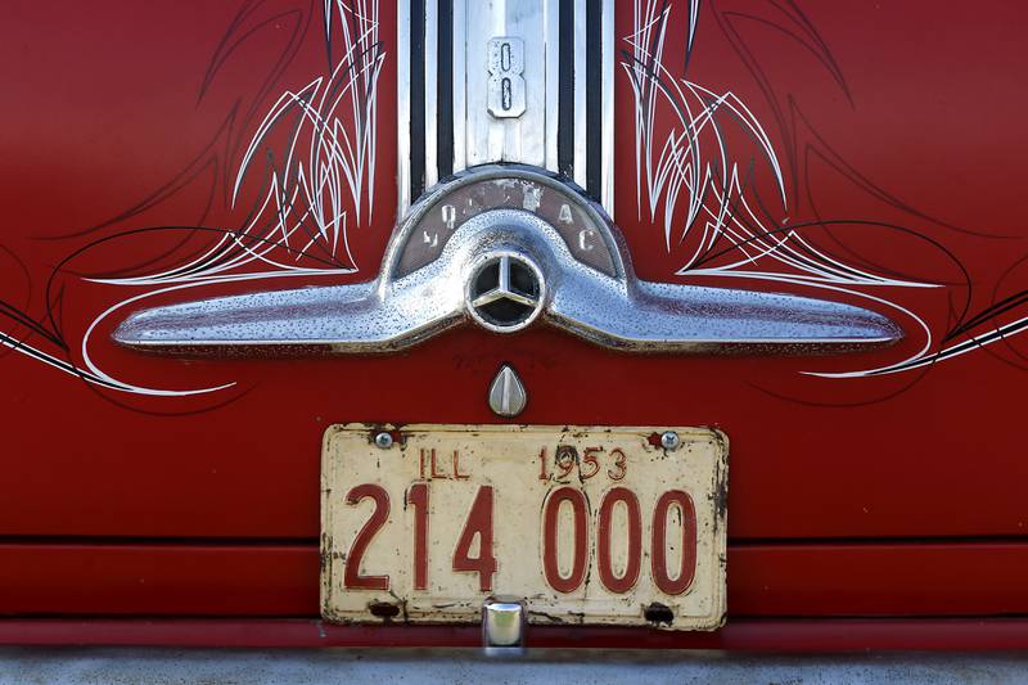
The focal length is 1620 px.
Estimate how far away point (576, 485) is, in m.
1.213
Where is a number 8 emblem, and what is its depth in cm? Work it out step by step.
Position in the image: (506, 77)
Edge pixels: (506, 37), (506, 117)
Apparent size = 117 - 37 = 80 px
Actual size ≈ 6.0 cm
Depth = focal length × actual size / apparent size = 1620 × 6.0 / 80 = 121.5 cm
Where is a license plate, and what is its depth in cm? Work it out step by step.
Position in the image: (522, 524)
Edge pixels: (321, 521), (722, 528)
Apparent size = √((722 - 321)² + (528 - 521)²) = 401 px
Actual size ≈ 30.2 cm
Depth = focal length × actual size / apparent size = 1620 × 30.2 / 401 = 122.0 cm
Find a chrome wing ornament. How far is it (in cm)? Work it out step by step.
Position in the image: (506, 287)
Edge pixels: (127, 319), (898, 332)
Apparent size = √((898 - 127)² + (332 - 319)²) = 771 px
Actual size ≈ 57.2 cm
Depth = focal length × actual size / apparent size = 1620 × 57.2 / 771 = 120.2 cm
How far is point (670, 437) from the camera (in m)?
1.219
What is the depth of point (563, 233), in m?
1.200
